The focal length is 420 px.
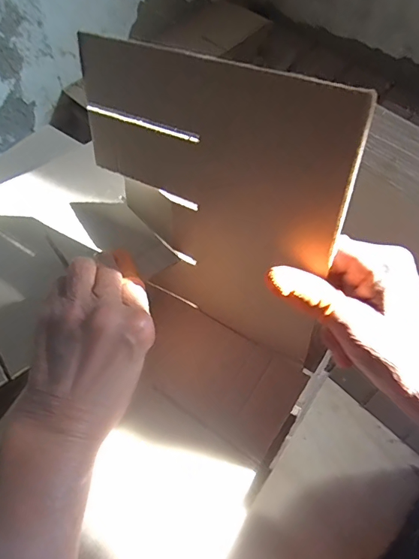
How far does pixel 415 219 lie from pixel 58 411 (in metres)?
0.384

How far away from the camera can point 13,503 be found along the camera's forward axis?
0.223 meters

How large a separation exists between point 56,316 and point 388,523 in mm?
367

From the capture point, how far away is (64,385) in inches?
9.96

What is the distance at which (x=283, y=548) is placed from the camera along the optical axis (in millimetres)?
387

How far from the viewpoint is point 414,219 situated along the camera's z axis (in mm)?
439

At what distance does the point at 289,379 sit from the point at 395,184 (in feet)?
0.837

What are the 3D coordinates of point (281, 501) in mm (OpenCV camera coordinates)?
(68, 211, 402)

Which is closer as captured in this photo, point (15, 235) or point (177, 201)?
point (177, 201)

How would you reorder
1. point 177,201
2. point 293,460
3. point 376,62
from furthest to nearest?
point 376,62
point 293,460
point 177,201

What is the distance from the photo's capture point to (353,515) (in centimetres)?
40.6

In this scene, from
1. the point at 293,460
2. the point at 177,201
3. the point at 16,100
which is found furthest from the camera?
the point at 16,100

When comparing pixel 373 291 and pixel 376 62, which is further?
pixel 376 62

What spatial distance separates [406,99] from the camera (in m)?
0.740

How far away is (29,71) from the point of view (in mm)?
648

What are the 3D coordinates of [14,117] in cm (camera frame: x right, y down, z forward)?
(-31.5, -26.2, 68.2)

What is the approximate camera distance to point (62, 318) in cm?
25.4

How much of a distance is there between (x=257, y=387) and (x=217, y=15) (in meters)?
0.695

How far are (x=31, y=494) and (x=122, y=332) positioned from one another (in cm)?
9.7

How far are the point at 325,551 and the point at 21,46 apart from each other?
73.9cm

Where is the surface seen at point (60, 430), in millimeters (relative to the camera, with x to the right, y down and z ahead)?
(-87, 88, 246)

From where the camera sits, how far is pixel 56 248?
35.6 cm

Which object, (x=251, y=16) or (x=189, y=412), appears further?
(x=251, y=16)
